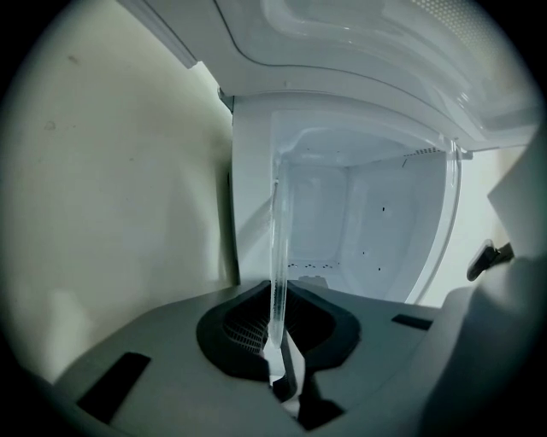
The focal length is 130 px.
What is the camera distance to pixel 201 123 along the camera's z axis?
9.2 cm

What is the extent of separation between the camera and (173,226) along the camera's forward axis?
0.083 metres

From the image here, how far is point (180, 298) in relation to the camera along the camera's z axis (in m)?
0.089

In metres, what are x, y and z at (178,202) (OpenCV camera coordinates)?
(-0.074, -0.012, 0.085)

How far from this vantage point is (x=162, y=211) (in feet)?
0.235

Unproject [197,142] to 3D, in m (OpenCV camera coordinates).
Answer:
(-0.068, -0.066, 0.094)

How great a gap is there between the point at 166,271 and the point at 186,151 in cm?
9.4

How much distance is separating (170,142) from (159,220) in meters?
0.055

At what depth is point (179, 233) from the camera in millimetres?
90

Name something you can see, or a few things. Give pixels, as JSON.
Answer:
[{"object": "clear glass turntable plate", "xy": [278, 248]}]

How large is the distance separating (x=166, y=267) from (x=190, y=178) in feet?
0.237

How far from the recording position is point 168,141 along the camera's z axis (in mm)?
67

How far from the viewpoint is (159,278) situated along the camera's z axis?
66 millimetres

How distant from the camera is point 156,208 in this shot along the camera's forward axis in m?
0.067
